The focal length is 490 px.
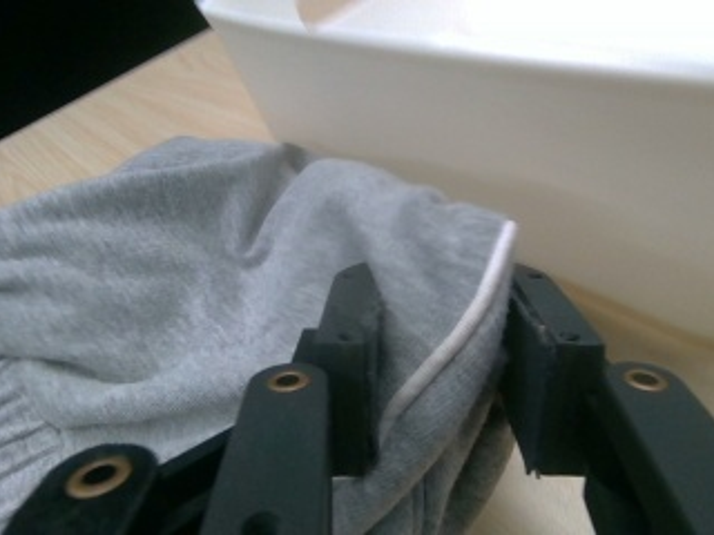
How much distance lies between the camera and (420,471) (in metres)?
0.084

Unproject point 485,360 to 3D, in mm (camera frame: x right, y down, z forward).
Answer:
(24, 18, 90)

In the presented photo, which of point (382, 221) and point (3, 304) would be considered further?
point (3, 304)

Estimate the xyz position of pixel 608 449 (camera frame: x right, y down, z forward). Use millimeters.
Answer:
(36, 26, 67)

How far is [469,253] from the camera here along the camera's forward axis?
0.354 ft

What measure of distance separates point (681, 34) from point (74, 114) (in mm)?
473

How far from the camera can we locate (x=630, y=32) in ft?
0.879

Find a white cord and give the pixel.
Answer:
(456, 335)

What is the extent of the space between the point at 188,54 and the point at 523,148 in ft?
1.463

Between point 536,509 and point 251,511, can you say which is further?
point 536,509

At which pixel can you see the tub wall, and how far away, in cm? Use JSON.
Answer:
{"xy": [592, 168], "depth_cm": 12.3}

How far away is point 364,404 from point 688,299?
0.116 meters

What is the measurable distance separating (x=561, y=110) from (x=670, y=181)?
0.031m

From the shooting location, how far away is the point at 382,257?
115mm

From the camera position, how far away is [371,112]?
6.92 inches

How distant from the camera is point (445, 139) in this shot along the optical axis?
0.157 m

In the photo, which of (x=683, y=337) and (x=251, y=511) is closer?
(x=251, y=511)

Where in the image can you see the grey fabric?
[146, 293]

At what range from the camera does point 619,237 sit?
0.136 m

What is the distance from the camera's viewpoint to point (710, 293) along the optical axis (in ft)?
0.427
